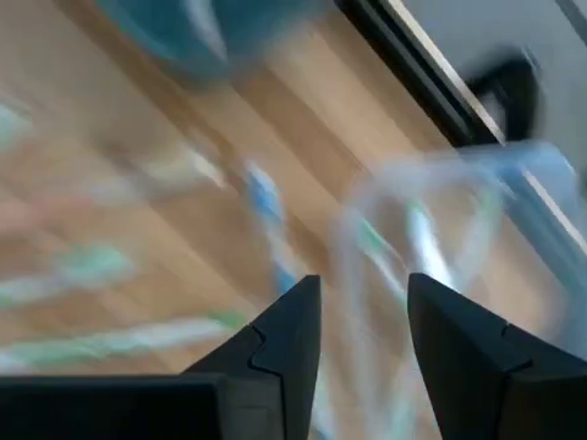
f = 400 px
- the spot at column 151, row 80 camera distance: 24.5 cm
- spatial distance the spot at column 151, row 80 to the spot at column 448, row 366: 23.4 cm
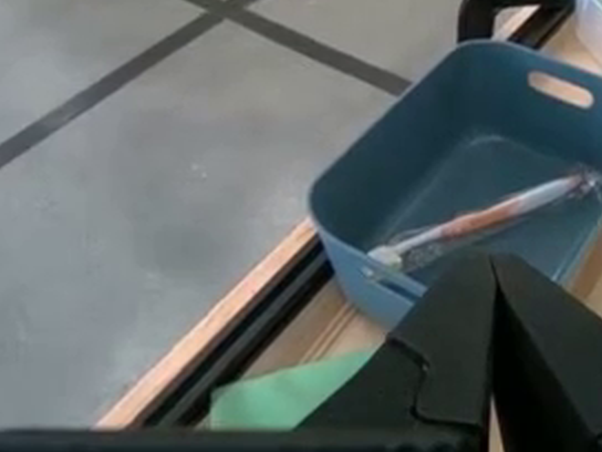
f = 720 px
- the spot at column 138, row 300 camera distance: 152.3 cm
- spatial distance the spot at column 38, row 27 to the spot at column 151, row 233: 94.0 cm
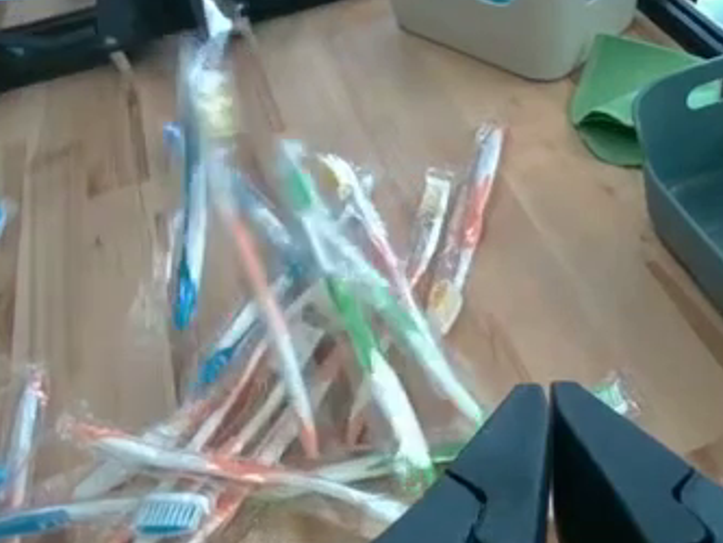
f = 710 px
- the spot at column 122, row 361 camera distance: 41.6 cm
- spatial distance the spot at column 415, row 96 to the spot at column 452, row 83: 3.1 cm
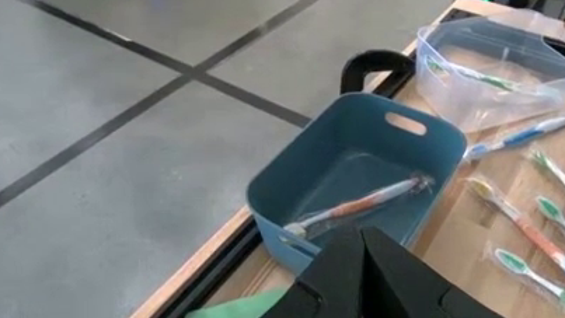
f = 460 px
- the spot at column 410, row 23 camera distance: 253.2 cm
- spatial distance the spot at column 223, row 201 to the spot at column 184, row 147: 34.2 cm
